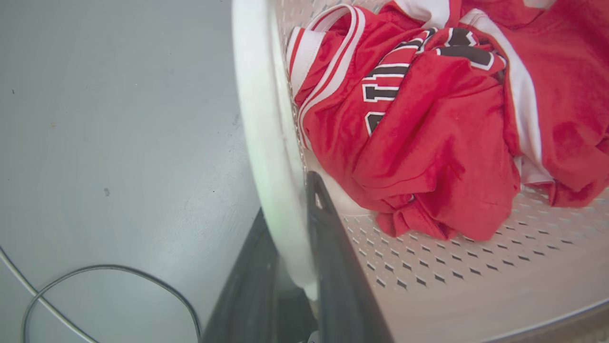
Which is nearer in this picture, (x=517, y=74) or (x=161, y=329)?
(x=517, y=74)

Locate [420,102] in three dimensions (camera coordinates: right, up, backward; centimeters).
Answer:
(9.4, 4.9, -18.4)

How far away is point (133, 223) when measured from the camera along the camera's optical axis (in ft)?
0.842

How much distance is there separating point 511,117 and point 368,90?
4.78 inches

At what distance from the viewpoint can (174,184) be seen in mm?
255

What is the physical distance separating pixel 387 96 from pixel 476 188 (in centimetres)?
10.4

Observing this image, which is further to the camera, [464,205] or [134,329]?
[134,329]

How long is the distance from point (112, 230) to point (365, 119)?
295 millimetres

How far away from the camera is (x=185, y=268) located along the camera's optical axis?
0.882ft

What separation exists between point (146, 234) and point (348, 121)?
25.4 centimetres

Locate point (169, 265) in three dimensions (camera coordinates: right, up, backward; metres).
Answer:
(-0.156, -0.119, -0.268)

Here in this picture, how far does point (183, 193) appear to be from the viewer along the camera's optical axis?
257 mm

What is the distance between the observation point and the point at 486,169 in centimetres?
18.6

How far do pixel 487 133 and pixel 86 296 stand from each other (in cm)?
45.2

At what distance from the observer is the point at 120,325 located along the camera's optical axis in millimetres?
266

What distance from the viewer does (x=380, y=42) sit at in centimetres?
20.8

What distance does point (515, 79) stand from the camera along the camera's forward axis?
18.5cm

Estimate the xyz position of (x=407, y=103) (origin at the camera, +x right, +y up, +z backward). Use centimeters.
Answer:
(8.3, 4.8, -18.4)

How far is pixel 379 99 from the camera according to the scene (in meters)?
0.195

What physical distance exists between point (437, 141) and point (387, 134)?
38mm
